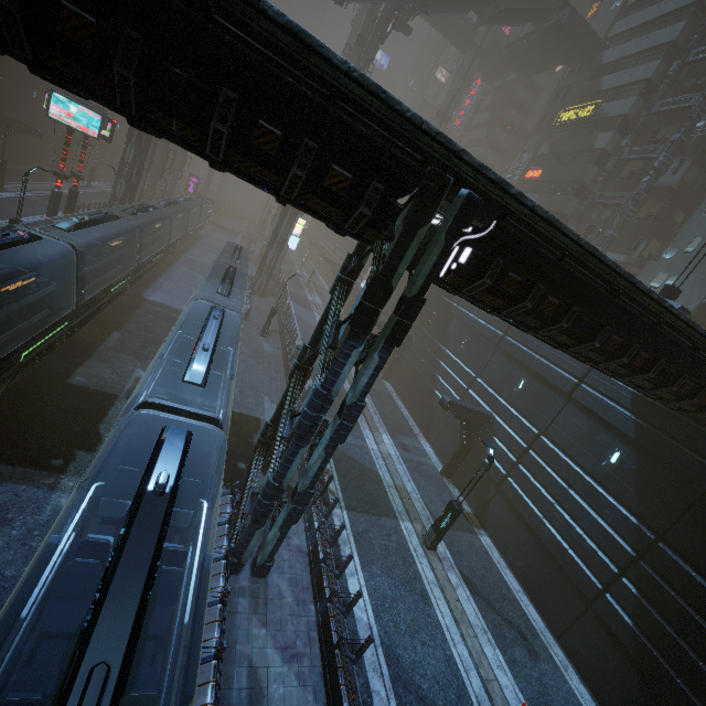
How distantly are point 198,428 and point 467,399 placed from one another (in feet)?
60.9

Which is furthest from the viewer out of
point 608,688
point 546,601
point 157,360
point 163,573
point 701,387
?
point 157,360

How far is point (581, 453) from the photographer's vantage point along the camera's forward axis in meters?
16.0

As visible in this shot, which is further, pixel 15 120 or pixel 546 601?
pixel 15 120

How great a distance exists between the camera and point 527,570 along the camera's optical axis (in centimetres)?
1630

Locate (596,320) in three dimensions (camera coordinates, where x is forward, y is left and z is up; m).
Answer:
(9.65, -6.65, 0.89)

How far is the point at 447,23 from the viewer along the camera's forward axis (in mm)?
50188

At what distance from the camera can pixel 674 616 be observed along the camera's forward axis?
11.5 m

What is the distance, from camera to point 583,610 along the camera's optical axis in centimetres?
1394

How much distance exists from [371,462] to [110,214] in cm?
1944

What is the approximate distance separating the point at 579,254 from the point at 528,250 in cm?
135

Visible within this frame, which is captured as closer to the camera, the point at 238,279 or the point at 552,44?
the point at 238,279

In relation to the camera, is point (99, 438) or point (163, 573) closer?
point (163, 573)

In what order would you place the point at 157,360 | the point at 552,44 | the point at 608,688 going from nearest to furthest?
the point at 608,688, the point at 157,360, the point at 552,44

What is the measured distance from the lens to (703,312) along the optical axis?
82.2 ft

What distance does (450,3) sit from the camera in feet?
115

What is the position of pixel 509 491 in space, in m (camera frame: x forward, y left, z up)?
(18.23, -8.06, -7.15)

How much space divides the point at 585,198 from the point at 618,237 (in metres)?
5.10

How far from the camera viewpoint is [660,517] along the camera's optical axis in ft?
42.1

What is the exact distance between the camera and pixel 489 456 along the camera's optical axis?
1430 cm

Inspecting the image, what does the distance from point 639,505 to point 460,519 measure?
7.98m

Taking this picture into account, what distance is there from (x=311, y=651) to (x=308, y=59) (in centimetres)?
1336

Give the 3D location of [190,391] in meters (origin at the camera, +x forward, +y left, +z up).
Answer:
(12.02, 5.54, -1.30)
